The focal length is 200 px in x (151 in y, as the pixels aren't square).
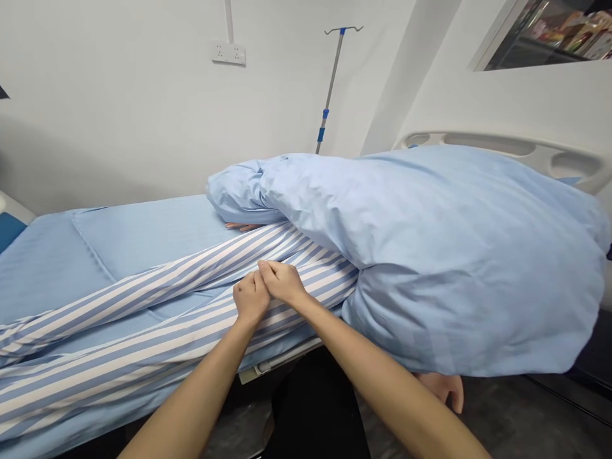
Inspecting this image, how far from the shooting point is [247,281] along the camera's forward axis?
0.35m

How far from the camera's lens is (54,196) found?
0.97 metres

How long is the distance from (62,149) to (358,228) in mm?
2284

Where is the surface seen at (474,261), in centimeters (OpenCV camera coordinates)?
(22.9, 5.8, 30.9)

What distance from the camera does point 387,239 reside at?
1.070 ft

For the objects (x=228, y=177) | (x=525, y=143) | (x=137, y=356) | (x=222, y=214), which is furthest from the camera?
(x=525, y=143)

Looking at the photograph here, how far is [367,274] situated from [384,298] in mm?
52

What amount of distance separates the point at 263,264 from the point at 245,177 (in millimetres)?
395

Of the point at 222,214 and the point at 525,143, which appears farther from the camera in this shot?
the point at 525,143

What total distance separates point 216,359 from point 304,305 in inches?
5.70

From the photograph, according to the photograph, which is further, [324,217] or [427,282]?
[324,217]

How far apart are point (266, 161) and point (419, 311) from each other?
0.64 meters

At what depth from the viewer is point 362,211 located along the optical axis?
355 mm

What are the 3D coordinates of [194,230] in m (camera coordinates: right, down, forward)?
(-0.430, 0.004, 0.707)

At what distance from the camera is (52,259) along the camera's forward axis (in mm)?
489

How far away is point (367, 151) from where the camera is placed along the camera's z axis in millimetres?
1406

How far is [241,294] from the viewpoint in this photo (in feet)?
1.09

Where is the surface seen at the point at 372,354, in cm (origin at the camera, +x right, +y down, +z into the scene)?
(8.0, 20.5, 26.1)

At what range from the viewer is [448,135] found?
1.19 meters

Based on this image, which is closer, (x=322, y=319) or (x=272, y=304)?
(x=322, y=319)

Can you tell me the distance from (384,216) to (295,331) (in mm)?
343

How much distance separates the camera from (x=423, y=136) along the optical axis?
1.23 metres

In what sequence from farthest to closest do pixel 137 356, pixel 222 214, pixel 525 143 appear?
1. pixel 525 143
2. pixel 222 214
3. pixel 137 356
